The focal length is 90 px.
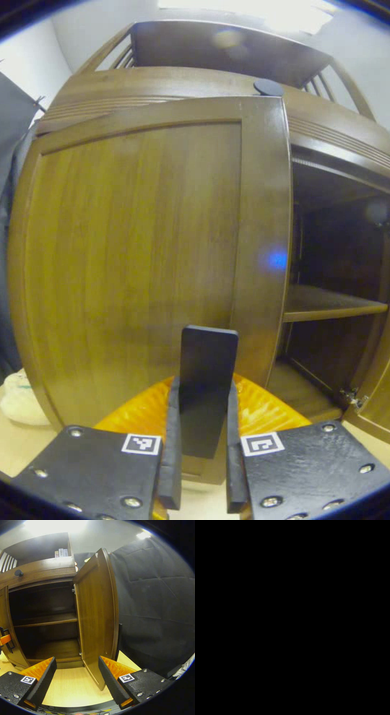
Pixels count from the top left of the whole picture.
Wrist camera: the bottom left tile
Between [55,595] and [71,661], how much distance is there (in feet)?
1.720

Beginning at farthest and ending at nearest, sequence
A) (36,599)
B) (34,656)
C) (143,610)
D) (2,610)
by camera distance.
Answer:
(143,610), (36,599), (34,656), (2,610)

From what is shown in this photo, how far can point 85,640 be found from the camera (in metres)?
0.331

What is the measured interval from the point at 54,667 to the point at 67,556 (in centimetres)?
49.8

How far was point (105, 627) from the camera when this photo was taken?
6.78 inches

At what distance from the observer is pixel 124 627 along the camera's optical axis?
3.122ft

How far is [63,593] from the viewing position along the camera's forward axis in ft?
1.895

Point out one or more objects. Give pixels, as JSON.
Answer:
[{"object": "counter", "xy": [70, 687]}]

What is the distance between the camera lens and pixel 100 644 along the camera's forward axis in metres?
0.205

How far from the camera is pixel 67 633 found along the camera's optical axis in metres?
0.658

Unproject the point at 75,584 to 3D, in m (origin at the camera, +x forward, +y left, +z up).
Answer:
(0.326, 0.083, 0.157)

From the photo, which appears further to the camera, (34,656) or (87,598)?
(34,656)

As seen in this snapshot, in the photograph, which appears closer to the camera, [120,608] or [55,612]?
[55,612]

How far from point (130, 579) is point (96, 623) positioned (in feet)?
2.768

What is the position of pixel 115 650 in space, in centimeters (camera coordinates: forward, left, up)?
(15.6, -3.8, -7.3)

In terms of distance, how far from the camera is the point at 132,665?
44.7 centimetres

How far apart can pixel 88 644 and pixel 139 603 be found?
27.41 inches

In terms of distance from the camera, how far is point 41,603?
1.744ft
